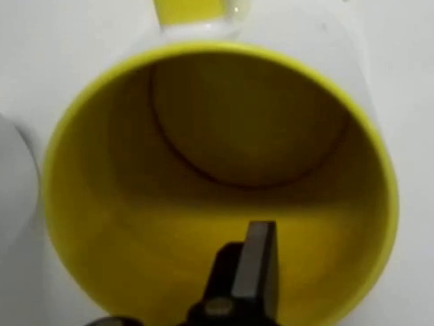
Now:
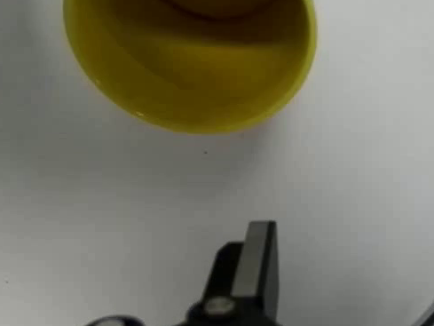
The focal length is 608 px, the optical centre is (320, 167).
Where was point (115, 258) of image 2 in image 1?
out of view
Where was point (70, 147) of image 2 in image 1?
out of view
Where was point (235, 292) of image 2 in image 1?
on the gripper
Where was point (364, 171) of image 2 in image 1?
out of view
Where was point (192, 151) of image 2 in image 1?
out of view
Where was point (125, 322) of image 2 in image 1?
on the gripper
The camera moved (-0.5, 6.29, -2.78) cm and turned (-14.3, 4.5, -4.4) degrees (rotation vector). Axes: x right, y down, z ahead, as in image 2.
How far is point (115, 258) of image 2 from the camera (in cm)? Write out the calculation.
Same point in image 1: out of view, so can't triangulate
Estimated depth ≈ 40.7 cm
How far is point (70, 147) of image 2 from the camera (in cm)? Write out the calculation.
Same point in image 1: out of view, so can't triangulate
Estimated depth ≈ 34.7 cm
